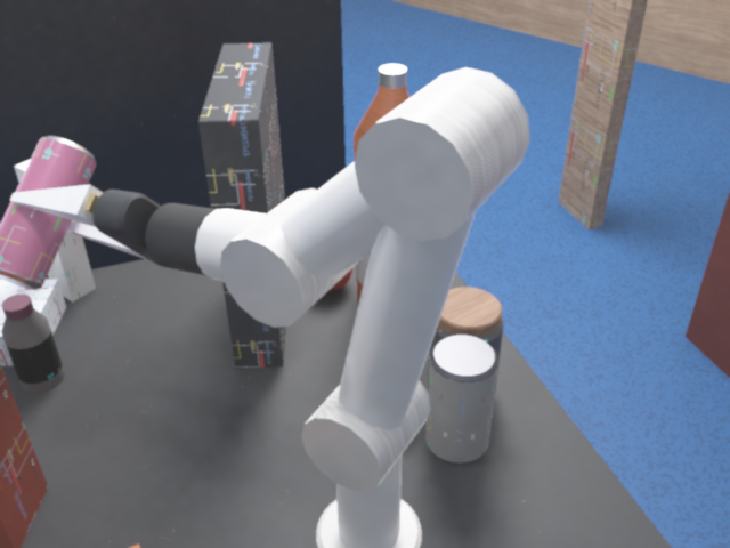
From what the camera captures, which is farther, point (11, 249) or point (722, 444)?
point (722, 444)

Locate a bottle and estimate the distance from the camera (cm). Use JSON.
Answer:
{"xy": [31, 345], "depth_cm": 83.7}

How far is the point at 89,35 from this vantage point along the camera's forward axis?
121.6 centimetres

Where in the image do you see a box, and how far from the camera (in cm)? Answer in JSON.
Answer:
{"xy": [244, 171], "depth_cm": 75.2}

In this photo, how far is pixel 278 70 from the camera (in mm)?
1354

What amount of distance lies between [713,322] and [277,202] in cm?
125.7

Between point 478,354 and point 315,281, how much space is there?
0.880 ft

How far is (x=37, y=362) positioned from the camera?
0.851 meters

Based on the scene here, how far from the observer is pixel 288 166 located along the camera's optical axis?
4.810 feet

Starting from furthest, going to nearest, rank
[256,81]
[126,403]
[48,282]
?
[48,282] > [126,403] > [256,81]

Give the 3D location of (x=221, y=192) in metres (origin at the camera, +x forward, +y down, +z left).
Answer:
(0.765, -0.081, 0.142)

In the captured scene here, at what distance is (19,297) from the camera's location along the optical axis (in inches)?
32.90

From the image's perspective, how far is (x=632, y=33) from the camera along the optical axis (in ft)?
6.303

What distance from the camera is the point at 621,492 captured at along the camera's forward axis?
2.477 feet

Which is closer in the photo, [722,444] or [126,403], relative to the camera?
[126,403]

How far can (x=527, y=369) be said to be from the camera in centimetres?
89.8

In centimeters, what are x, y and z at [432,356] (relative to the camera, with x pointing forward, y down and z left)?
(73.9, 7.9, -6.5)

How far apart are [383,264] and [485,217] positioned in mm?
1896

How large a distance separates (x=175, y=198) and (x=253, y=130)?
0.738 m

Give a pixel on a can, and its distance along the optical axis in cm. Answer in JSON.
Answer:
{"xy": [461, 397], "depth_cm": 72.7}
